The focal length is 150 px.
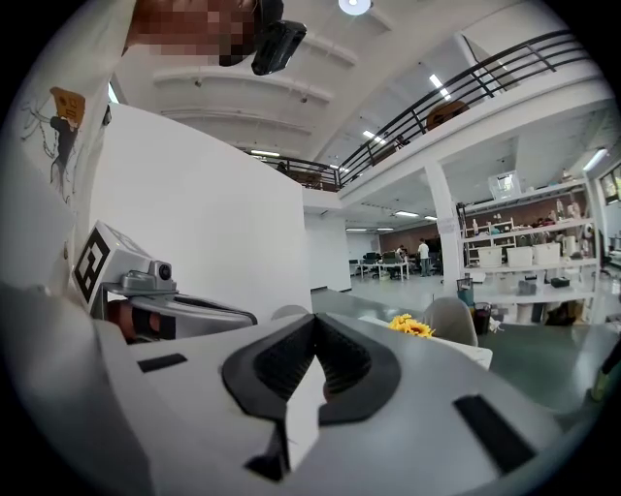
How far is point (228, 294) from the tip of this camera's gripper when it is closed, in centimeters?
118.0

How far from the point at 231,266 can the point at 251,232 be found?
35.1 centimetres

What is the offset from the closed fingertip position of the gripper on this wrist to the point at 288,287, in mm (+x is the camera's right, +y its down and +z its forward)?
(-223, 364, 1262)

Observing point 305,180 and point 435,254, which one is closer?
point 305,180

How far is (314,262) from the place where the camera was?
4.541 meters

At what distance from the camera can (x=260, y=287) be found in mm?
1198

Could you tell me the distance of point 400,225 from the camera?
632.8cm

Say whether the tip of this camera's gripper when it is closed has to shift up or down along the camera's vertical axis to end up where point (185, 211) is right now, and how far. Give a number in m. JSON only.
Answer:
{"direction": "up", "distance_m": 0.312}

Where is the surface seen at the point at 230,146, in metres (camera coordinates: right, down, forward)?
(-0.880, -1.047, 1.277)

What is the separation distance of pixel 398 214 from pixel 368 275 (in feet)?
11.300

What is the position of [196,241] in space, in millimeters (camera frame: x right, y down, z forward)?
(-892, -19, 953)

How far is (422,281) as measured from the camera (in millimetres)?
4553

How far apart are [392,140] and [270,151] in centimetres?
521.6

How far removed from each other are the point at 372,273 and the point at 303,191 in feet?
17.438

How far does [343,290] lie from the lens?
4.763m

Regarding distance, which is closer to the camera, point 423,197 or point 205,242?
point 205,242

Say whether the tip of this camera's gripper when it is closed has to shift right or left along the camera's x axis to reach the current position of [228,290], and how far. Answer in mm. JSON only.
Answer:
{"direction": "left", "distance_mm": 656}

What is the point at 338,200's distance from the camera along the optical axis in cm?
371.7

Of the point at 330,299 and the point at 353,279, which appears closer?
the point at 330,299

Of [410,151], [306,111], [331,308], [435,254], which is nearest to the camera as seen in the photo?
[410,151]

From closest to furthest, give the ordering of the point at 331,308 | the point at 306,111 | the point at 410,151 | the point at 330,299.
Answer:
the point at 410,151
the point at 331,308
the point at 330,299
the point at 306,111

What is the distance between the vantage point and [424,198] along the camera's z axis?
3550 mm

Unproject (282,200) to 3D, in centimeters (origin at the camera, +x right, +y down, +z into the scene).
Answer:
(-31.7, -47.2, 150.8)

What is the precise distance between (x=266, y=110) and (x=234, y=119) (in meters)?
1.196

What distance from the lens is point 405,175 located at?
2.102 m

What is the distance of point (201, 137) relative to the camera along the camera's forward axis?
109.5 centimetres

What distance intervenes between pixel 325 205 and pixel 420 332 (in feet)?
11.064
